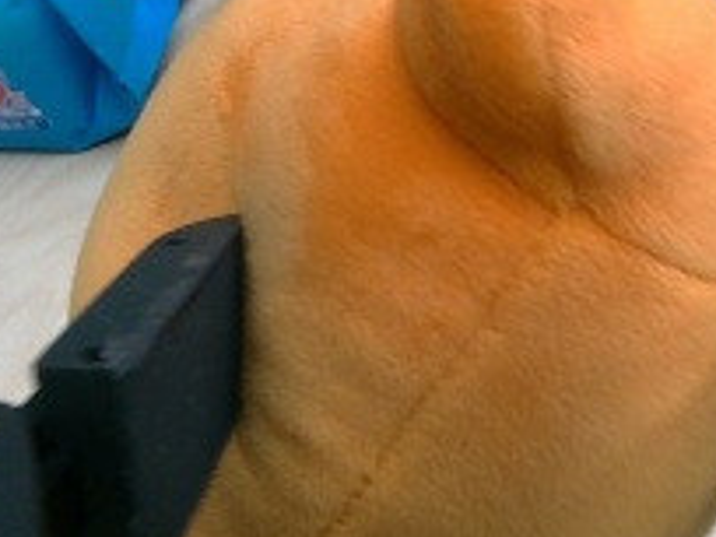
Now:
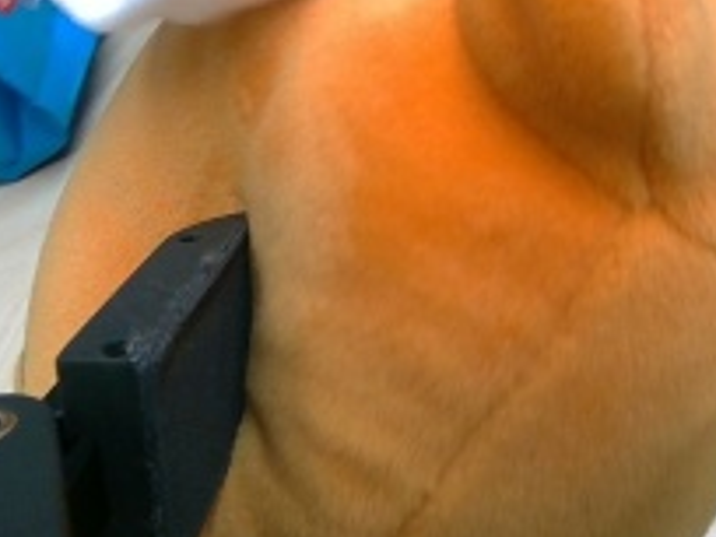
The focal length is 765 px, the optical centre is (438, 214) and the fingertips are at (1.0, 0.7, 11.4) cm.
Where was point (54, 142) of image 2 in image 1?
[123, 118]
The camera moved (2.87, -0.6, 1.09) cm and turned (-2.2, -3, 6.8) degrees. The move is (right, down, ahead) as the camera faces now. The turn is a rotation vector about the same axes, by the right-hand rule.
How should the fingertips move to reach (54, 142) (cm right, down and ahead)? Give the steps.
In image 1: (123, 118)
Lens distortion: small
Corrected for the turn = (123, 118) rotated by (2.2, 3, -6.8) degrees = (157, 125)
Shift in x = 157 - 54 = 103 px
Pixels from centre = 157 - 438 = -281 px
Depth = (focal length · move right - pixels from centre · move ahead) / shift = (765 · 2.87 - (-281) · 1.09) / 103 = (2195.55 - (-306.29)) / 103 = 2501.84 / 103 = 24.3 cm
Right of the camera ≈ -12.3 cm
Down from the camera ≈ -2.3 cm
Offset = (right, down, depth) - fingertips = (-12.3, -2.3, 24.3) - (1.0, 0.7, 11.4) = (-13.3, -3.0, 12.9) cm
Would the fingertips close on that exact spot? no
